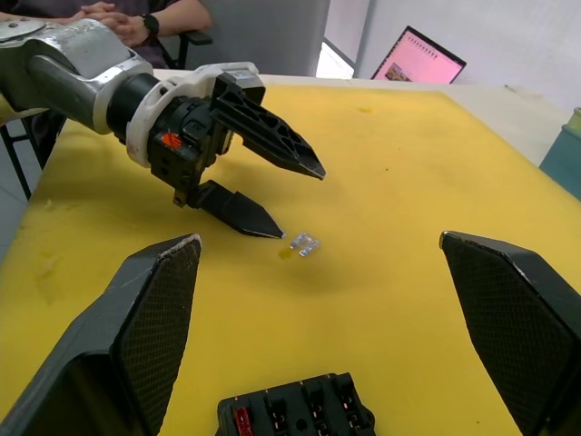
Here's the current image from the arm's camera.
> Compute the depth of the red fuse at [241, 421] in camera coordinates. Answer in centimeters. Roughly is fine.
15 centimeters
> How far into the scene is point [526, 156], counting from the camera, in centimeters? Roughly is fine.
46 centimeters
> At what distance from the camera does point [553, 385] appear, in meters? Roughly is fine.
0.06 meters
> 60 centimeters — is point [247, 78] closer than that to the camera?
yes
